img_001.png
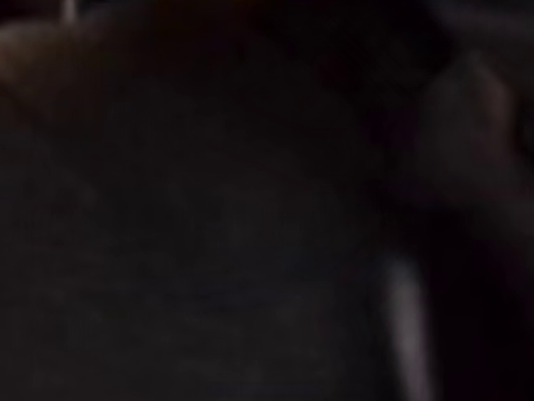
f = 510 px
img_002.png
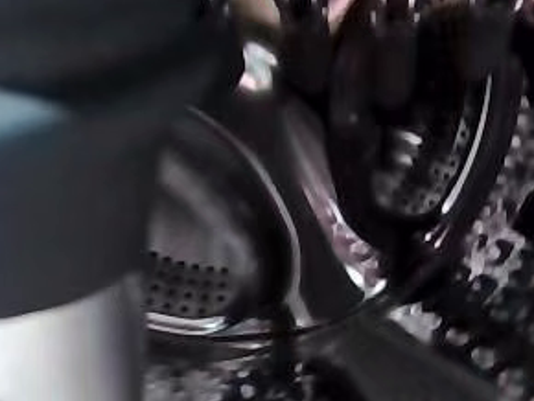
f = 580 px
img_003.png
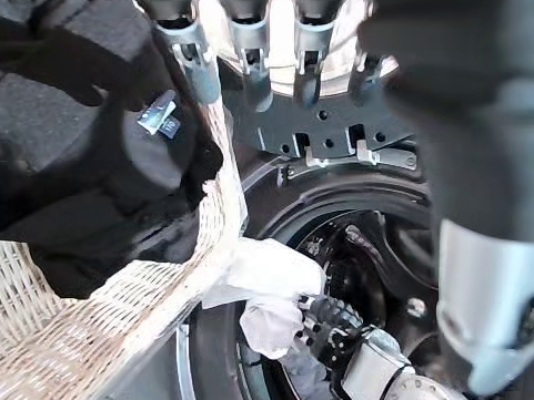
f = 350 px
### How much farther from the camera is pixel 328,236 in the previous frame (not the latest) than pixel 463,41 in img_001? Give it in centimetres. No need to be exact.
46

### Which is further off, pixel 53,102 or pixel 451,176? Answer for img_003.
pixel 53,102

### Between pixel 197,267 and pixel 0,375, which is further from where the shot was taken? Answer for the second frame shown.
pixel 197,267

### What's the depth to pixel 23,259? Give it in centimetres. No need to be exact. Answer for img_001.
8

